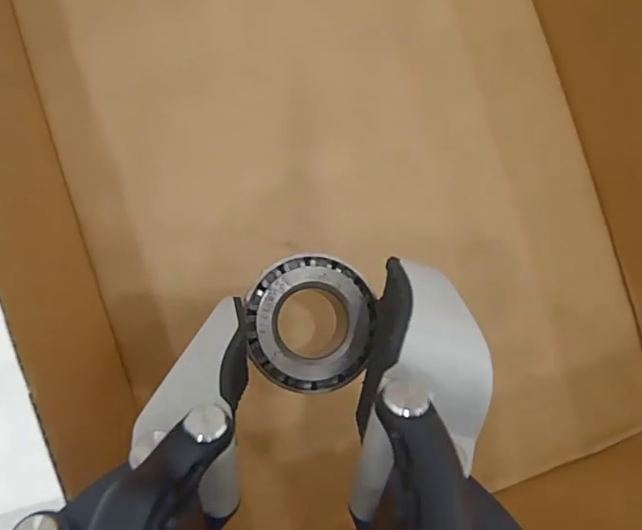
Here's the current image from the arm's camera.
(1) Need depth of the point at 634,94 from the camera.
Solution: around 15.7cm
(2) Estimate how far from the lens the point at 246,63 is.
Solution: around 17.8cm
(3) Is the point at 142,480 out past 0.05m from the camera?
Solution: yes
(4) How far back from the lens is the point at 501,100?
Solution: around 18.3cm
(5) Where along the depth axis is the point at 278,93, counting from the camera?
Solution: around 17.9cm
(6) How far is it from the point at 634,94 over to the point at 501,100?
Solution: around 4.5cm
